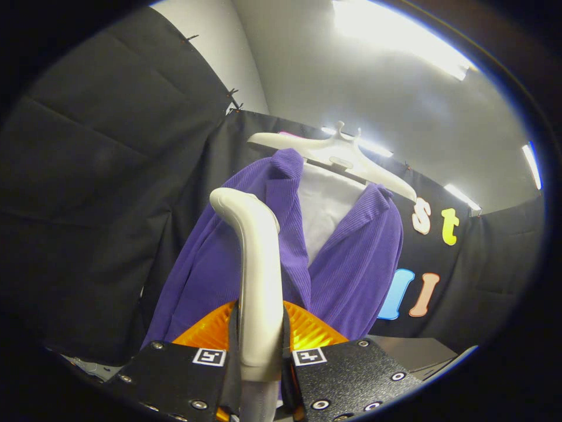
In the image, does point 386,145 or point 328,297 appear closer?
point 328,297

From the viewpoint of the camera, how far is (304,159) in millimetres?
365

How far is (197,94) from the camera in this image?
79.6cm

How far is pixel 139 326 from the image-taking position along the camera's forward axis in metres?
0.568

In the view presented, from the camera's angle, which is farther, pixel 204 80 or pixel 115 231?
pixel 204 80

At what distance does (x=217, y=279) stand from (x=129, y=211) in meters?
0.630

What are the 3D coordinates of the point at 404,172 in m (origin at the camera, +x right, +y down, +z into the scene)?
(0.775, -0.278, 0.999)

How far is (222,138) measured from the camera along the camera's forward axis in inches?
40.88

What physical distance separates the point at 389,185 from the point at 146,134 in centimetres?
85.6

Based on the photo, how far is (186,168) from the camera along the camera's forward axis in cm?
85.9

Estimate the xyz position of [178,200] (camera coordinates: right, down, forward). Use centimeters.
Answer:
(-48.8, -6.4, 82.4)

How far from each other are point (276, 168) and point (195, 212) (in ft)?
2.312

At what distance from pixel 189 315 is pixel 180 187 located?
75.3cm

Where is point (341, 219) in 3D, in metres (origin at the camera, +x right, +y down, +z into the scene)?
(0.098, 0.015, 0.302)

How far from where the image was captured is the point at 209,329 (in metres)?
0.080

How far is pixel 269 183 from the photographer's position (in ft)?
0.914

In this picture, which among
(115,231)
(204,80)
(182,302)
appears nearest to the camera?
(182,302)

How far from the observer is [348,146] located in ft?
1.229

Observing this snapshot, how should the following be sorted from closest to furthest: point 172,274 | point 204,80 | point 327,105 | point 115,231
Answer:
point 172,274 < point 115,231 < point 204,80 < point 327,105

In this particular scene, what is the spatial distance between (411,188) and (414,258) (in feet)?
2.240

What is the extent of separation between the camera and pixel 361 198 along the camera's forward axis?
0.294 meters

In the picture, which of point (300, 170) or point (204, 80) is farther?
point (204, 80)

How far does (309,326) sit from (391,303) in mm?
893
